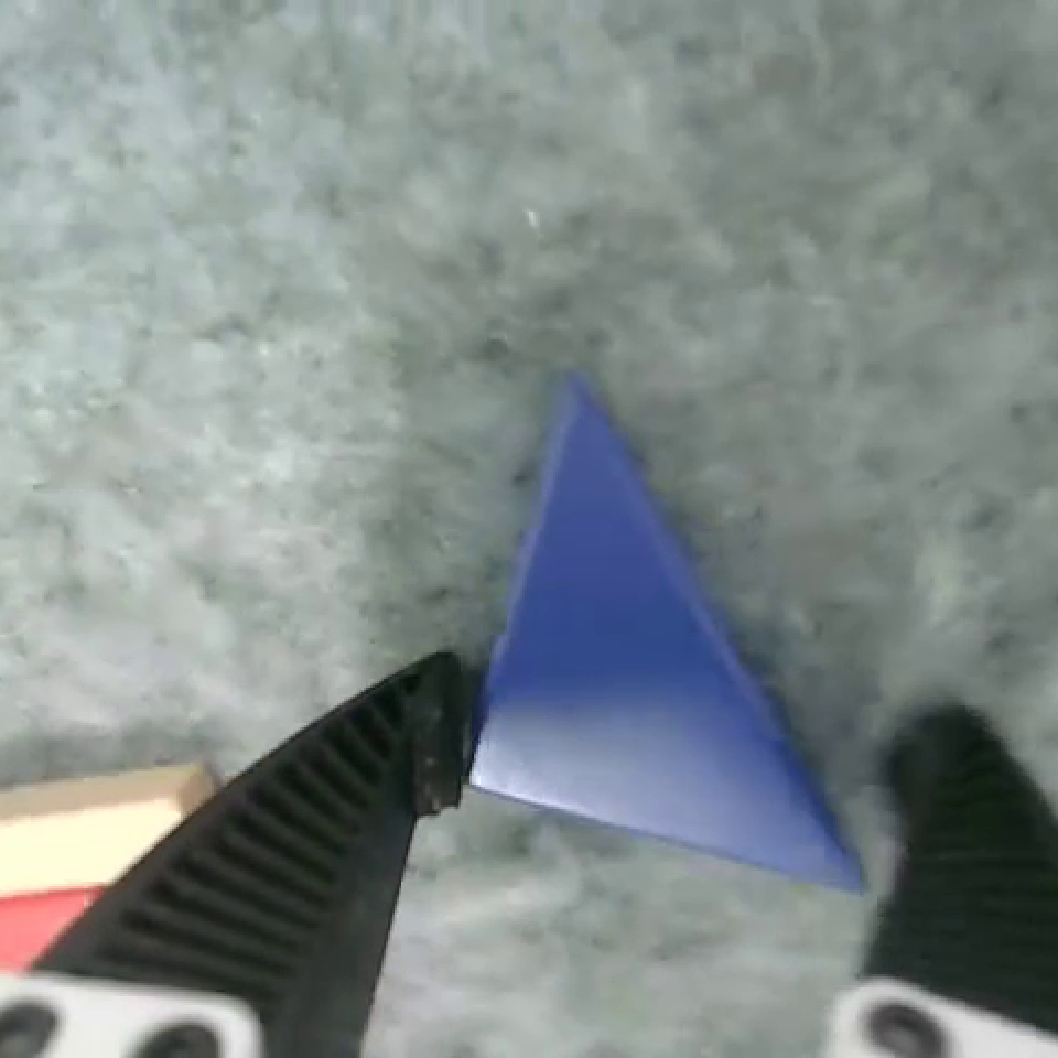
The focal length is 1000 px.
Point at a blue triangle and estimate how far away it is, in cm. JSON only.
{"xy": [622, 717], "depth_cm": 11.0}
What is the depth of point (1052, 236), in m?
0.098
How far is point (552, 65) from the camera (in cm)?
10.0
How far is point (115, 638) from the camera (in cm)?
12.5
